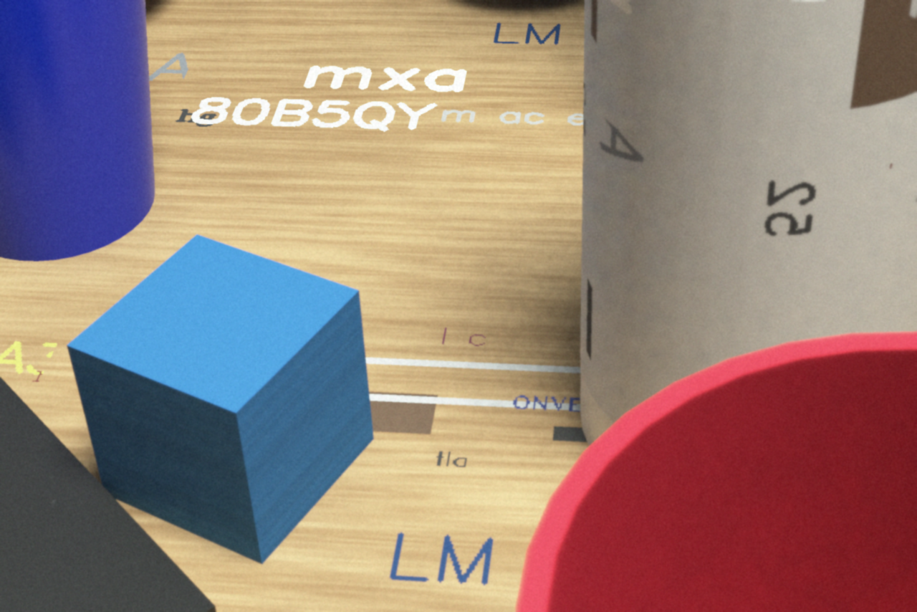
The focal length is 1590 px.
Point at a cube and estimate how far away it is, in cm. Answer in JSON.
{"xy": [226, 394], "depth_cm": 28.3}
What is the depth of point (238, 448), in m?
0.28
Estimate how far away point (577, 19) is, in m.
0.47
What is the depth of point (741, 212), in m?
0.26
